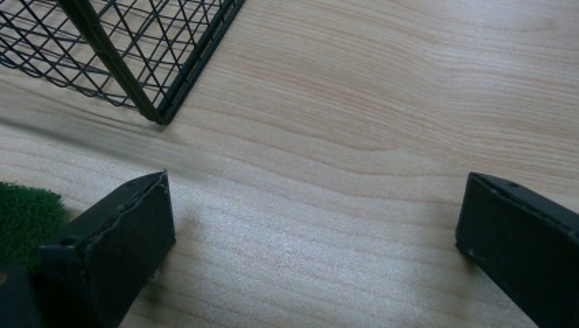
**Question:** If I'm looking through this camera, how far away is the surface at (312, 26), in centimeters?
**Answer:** 14.0

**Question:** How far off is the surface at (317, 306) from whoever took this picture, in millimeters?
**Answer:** 87

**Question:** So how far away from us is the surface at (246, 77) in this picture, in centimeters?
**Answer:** 12.7

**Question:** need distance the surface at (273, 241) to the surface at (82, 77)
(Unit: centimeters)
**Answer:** 10.9

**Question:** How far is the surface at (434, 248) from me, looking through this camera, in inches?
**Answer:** 3.7

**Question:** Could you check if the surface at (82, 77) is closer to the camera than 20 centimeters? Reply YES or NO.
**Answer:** YES

